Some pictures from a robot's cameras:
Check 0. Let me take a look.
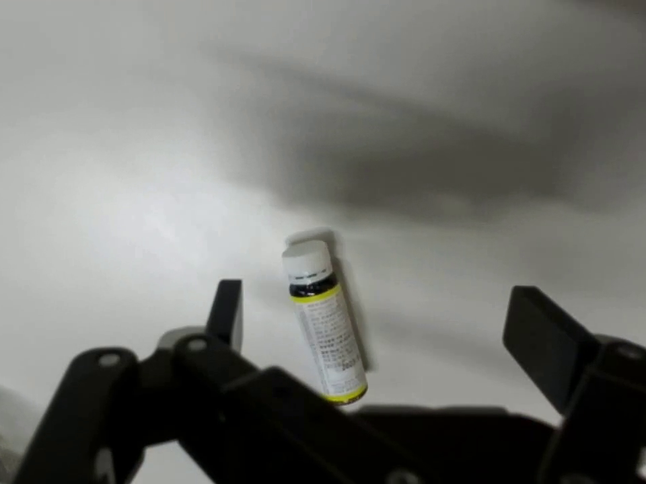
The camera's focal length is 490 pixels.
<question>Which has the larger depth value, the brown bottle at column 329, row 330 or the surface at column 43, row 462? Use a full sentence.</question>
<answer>Of the brown bottle at column 329, row 330 and the surface at column 43, row 462, the one sitting further away is the brown bottle at column 329, row 330.</answer>
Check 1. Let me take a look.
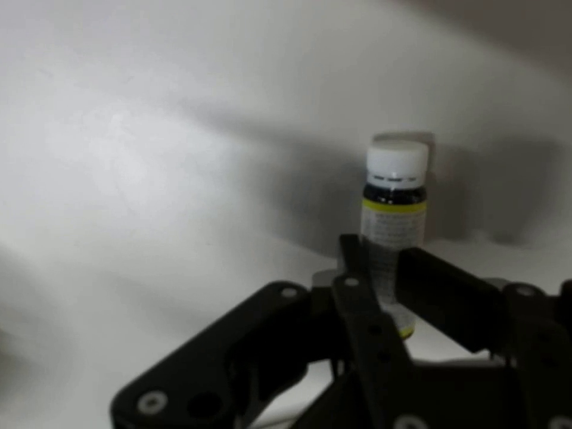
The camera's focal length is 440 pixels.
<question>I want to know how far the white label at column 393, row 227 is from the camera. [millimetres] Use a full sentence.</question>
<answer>From where the picture was taken, the white label at column 393, row 227 is about 156mm away.</answer>
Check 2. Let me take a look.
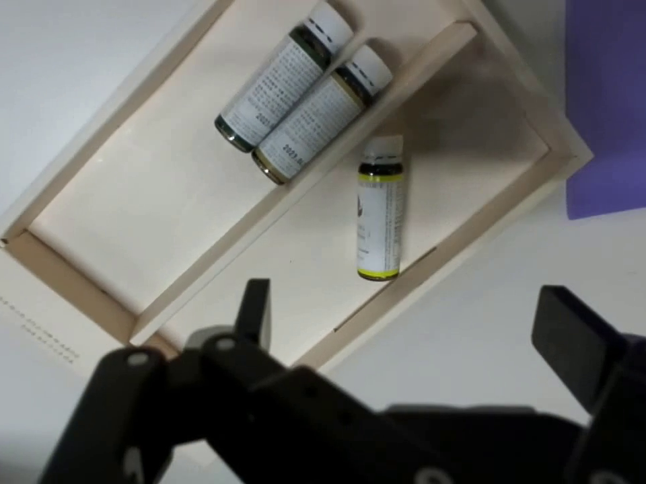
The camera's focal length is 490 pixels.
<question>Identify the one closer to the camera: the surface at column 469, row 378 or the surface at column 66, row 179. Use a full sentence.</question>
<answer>Looking at the surface at column 469, row 378 and the surface at column 66, row 179, the camera sits closer to the surface at column 66, row 179.</answer>
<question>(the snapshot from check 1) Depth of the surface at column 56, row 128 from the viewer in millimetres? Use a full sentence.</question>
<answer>Relative to the camera, the surface at column 56, row 128 sits at a depth of 165mm.</answer>
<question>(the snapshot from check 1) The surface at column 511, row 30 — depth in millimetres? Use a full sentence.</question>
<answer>The surface at column 511, row 30 has a depth from the camera of 153mm.</answer>
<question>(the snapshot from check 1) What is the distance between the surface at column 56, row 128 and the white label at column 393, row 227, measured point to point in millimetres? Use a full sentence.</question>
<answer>Going straight from the surface at column 56, row 128 to the white label at column 393, row 227 covers 129mm.</answer>
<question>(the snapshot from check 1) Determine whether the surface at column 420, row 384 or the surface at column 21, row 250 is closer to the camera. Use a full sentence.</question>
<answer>In the comparison between the surface at column 420, row 384 and the surface at column 21, row 250, the closer to the camera is the surface at column 420, row 384.</answer>
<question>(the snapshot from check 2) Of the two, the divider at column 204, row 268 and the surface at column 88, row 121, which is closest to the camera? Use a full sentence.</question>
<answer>Weighing the divider at column 204, row 268 against the surface at column 88, row 121 for camera distance, the nearer is the surface at column 88, row 121.</answer>
